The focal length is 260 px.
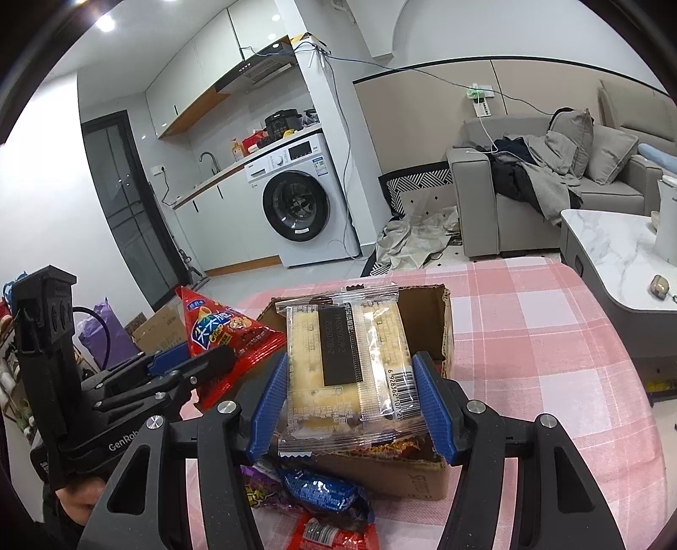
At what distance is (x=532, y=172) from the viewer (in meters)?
0.945

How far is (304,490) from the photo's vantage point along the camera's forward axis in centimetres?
15.2

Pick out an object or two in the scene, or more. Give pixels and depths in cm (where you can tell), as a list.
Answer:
- clear cracker packet [343, 360]
- blue wrapper [322, 491]: 15.0 cm
- red wrapper [334, 533]

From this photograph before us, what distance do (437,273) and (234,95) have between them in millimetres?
2740

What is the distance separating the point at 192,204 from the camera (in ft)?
7.227

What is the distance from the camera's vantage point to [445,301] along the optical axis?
0.719 feet

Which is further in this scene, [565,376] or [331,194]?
[331,194]

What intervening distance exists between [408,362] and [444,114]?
7.103ft

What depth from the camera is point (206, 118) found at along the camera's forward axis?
2065 millimetres

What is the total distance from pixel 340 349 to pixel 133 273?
2.937 meters

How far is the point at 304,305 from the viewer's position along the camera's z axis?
13.5 centimetres

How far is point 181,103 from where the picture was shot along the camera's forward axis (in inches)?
67.25

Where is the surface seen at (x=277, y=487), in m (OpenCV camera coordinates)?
(-0.059, 0.157, 0.161)

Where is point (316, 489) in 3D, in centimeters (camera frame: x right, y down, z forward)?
(-2.5, 14.6, 15.1)

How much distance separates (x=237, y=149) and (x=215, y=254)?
1.133m

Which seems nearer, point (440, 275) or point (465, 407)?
point (465, 407)

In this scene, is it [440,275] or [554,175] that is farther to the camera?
[554,175]

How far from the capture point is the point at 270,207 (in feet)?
5.908
